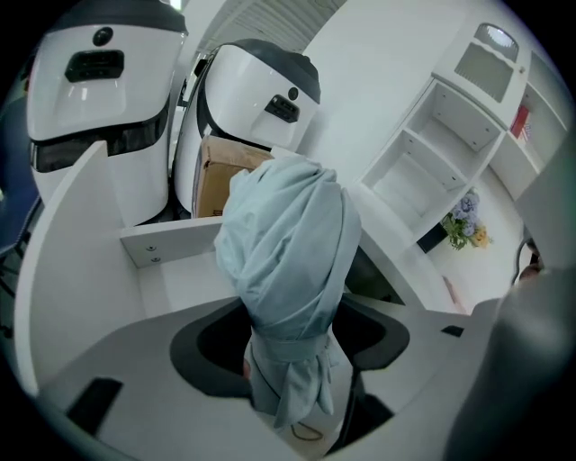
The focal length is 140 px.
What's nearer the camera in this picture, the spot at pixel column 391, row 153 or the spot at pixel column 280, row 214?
I'd say the spot at pixel column 280, row 214.
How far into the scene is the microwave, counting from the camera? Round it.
I'd need a view that shows the microwave, and this one doesn't.
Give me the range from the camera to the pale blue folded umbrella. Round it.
About 7 cm from the camera.
